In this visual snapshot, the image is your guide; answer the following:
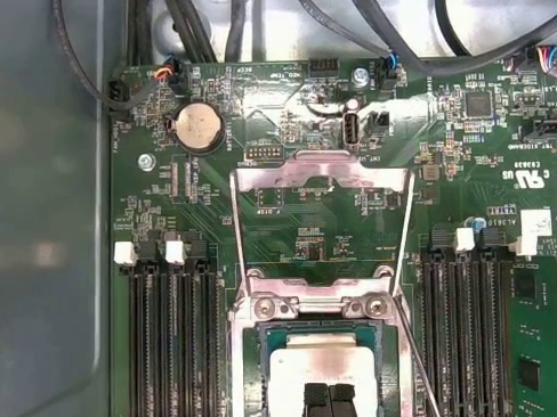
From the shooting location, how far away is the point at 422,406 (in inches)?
7.15

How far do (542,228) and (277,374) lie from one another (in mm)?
128

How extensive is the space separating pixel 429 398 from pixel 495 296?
50 millimetres

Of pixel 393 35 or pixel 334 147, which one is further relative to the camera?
pixel 334 147

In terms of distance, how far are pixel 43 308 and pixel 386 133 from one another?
5.86 inches

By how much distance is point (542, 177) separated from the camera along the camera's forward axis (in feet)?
0.623

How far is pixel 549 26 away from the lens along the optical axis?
18.4 centimetres

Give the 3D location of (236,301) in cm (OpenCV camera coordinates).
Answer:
(-1.7, 3.9, 19.0)

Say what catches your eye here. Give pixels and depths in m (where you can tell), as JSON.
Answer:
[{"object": "board", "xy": [284, 98], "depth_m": 0.202}, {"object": "cpu", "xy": [313, 362], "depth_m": 0.180}, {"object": "cover", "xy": [273, 176]}]

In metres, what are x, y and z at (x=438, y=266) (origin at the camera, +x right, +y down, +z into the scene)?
(0.067, 0.024, 0.186)

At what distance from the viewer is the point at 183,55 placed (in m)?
0.223

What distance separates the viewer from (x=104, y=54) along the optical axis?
0.672 feet

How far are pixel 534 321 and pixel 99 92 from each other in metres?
0.188

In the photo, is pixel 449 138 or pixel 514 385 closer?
pixel 514 385

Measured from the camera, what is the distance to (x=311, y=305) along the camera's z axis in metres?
0.185

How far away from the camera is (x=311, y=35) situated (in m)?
0.219

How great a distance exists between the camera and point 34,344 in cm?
14.9
